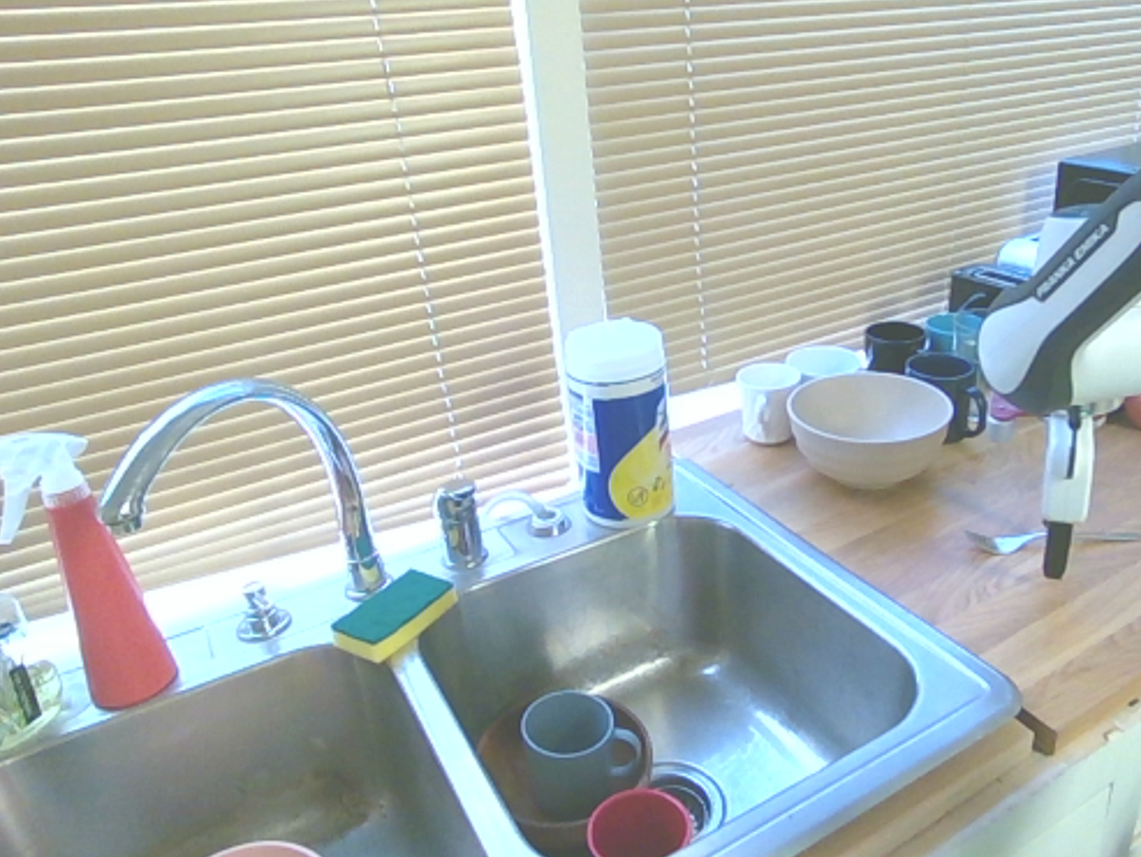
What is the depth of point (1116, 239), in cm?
56.7
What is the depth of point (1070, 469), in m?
0.76
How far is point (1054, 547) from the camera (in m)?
0.85
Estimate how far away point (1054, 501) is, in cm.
77.8
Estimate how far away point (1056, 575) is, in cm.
86.7
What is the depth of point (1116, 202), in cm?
56.5
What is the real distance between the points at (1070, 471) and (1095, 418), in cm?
8.4
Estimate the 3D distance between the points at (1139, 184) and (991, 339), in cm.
17.2
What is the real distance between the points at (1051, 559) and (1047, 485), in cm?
11.9
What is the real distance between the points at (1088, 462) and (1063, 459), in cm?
1.9
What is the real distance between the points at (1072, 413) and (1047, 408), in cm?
11.3
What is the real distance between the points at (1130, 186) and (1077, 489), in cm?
30.4
